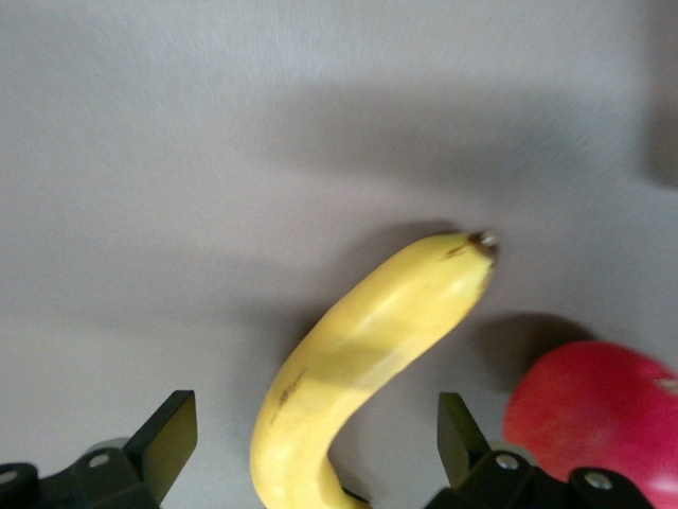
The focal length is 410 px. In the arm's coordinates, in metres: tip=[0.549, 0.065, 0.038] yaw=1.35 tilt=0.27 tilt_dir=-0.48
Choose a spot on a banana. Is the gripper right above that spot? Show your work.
Banana: pixel (367, 355)
Going straight down, the gripper lands at: (319, 399)
Gap right in the picture ~ 0.020 m
Gap up in the picture ~ 0.021 m
Picture right, in the arm's axes = (cos(yaw), sin(yaw)) = (cos(1.35), sin(1.35)) = (0.219, 0.976)
Picture up, in the arm's axes = (-sin(yaw), cos(yaw)) = (-0.976, 0.219)
Move = gap right * picture right + gap up * picture up = 0.020 * (0.219, 0.976) + 0.021 * (-0.976, 0.219) = (-0.016, 0.024) m
Goal = tip + move = (0.549, 0.065) + (-0.016, 0.024) = (0.533, 0.089) m
Length of the move = sqrt((-0.016)**2 + 0.024**2) = 0.029 m
Lined up (within 0.02 m)? 0.029 >= 0.02, so no
